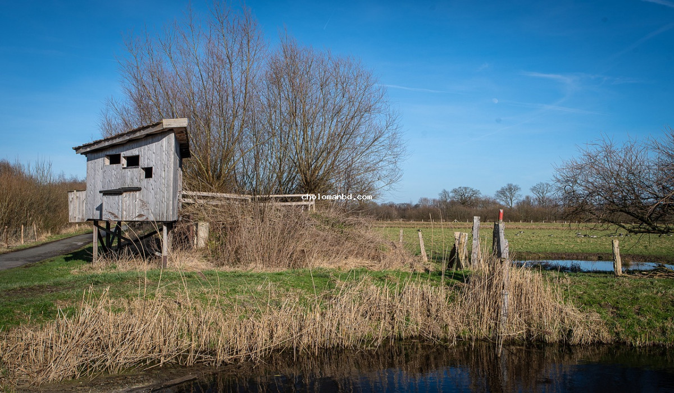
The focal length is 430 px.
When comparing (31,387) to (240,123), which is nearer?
(31,387)

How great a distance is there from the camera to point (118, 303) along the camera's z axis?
8328 millimetres

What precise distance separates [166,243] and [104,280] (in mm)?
3245

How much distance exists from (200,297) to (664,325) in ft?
31.8

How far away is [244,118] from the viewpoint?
2425cm

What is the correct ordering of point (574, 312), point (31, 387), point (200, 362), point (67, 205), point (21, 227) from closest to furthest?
1. point (31, 387)
2. point (200, 362)
3. point (574, 312)
4. point (21, 227)
5. point (67, 205)

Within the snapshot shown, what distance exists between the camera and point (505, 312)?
8523 mm

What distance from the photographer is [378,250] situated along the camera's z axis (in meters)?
16.6

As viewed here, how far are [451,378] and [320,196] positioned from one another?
59.2 feet

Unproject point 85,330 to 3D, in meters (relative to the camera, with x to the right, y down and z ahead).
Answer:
(-4.04, 2.16, 6.89)

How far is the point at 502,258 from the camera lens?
8.64 m

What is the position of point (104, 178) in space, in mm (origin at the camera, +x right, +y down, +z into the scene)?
(-8184, -622, 15094)

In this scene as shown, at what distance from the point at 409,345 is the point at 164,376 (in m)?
4.47

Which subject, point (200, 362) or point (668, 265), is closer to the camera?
point (200, 362)

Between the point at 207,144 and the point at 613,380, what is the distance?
20868 mm

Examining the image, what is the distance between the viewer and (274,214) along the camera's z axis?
15508mm

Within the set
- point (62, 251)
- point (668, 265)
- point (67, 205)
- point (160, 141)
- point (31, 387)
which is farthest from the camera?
point (67, 205)

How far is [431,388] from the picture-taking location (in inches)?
265

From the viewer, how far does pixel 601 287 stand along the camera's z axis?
35.1 feet

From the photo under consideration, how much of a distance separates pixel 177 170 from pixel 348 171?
11510mm

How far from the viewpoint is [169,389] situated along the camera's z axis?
21.2ft

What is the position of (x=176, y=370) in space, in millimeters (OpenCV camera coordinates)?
(-2643, 2864, 7051)
